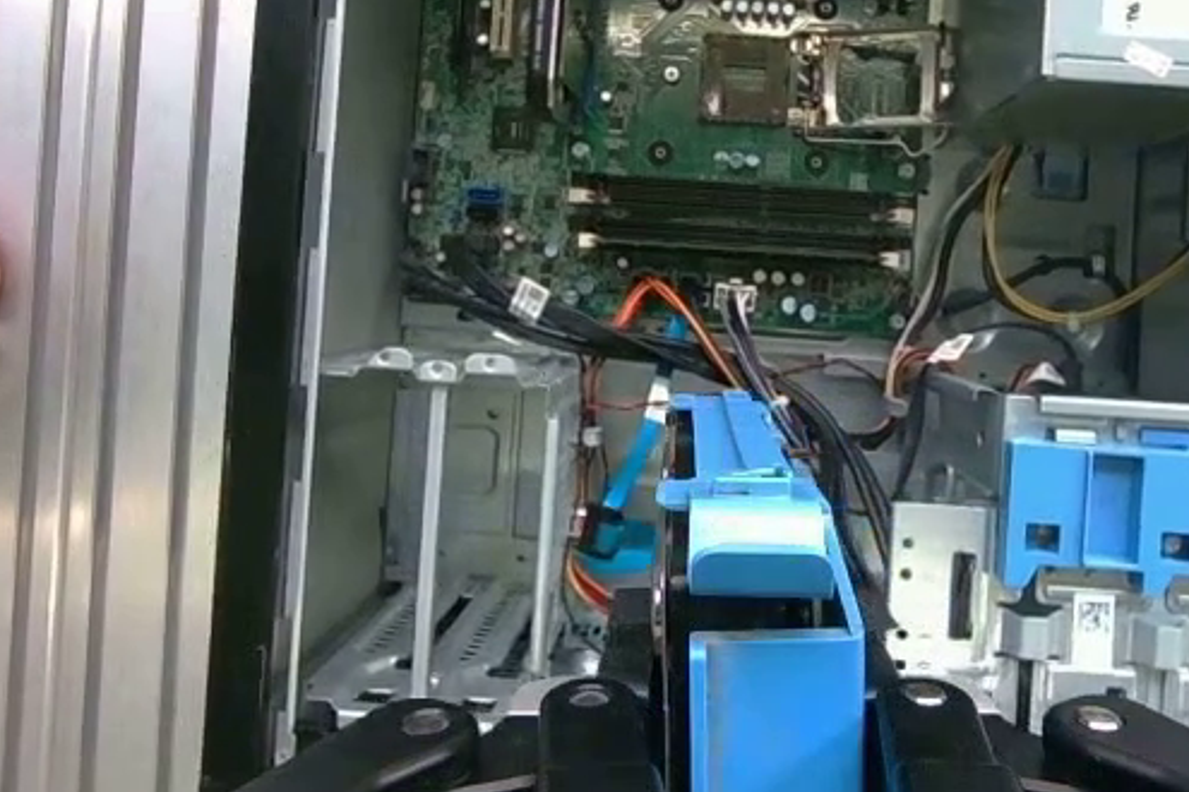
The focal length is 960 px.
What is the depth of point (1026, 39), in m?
0.33
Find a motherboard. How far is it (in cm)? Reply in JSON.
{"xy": [680, 82], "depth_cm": 45.9}
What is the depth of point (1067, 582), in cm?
30.6
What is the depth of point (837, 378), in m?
0.46
